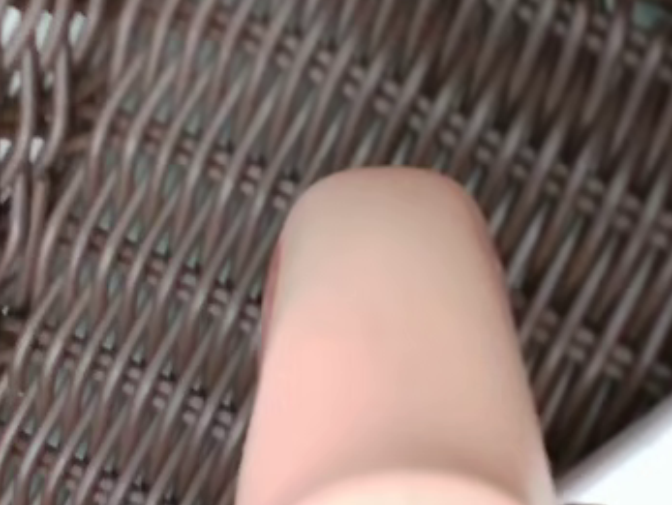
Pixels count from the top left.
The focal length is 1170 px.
(1) Checking: how far is the spot at <266, 136> from my camera right now? Answer in a sentence.
Solution: The spot at <266, 136> sits about 0.177 m away.
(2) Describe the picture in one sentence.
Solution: A smooth, pinkish-beige object with a rounded tip is seen close up in front of a brown woven wicker surface, with something white at the lower right corner.
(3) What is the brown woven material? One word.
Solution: Wicker
(4) Report the depth value at the spot at <372, 47>. Answer in a sentence.
Solution: The camera is 0.170 m from the spot at <372, 47>.
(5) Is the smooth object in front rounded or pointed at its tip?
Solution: Its tip is rounded.
(6) Camera-to-spot seen at <384, 355> range? Tell me briefly.
Solution: About 0.108 m.
(7) Could you check if the spot at <570, 93> is closer to the camera than 0.4 m?
Solution: Yes.
